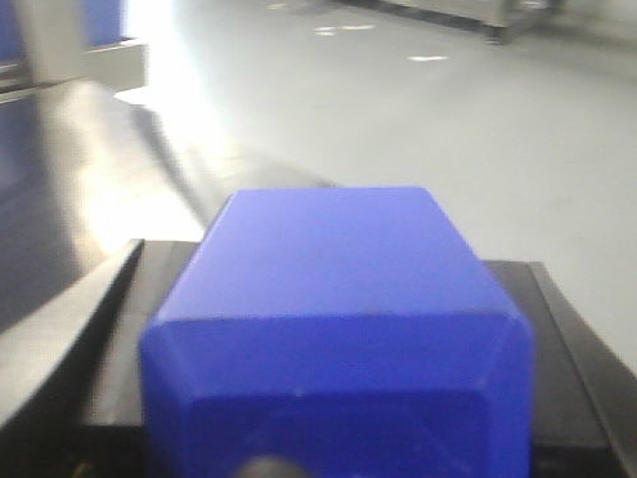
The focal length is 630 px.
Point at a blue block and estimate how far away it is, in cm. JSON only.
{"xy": [335, 335], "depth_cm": 6.9}
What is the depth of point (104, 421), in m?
0.076
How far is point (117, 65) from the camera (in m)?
0.945
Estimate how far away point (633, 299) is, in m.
1.556
